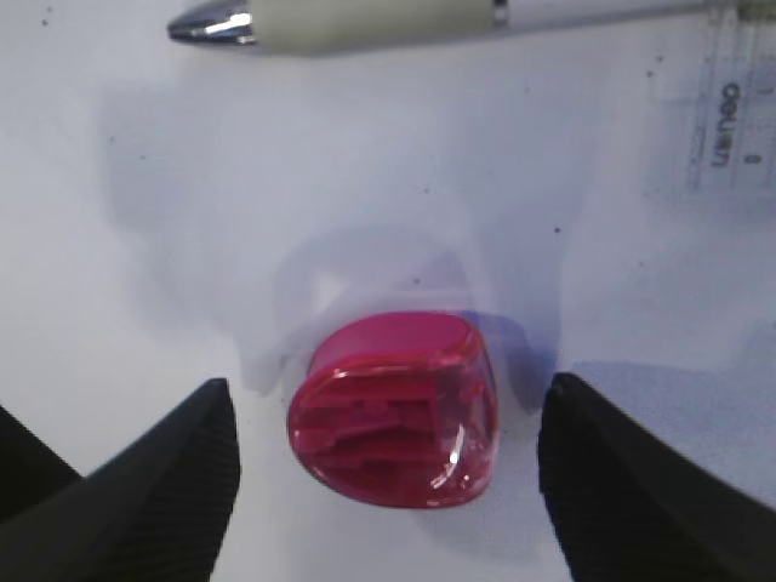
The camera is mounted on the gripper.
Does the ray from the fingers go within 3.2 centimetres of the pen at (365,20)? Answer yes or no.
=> No
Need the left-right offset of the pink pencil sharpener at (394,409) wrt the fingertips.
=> Close to 0.2 centimetres right.
